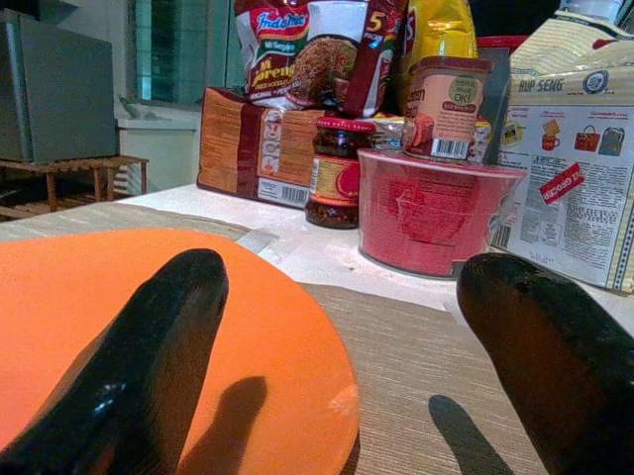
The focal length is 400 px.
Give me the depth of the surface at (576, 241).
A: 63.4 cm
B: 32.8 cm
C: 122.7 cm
B
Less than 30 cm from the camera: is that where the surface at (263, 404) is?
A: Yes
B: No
A
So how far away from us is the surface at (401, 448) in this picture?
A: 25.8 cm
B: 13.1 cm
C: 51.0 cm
B
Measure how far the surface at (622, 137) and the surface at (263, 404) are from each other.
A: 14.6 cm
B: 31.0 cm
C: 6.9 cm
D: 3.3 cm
B
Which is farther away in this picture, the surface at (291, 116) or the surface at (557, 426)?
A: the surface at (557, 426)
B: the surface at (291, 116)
B
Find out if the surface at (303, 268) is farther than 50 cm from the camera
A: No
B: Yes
A
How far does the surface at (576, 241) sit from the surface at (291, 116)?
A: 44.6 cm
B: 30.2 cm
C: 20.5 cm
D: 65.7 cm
B
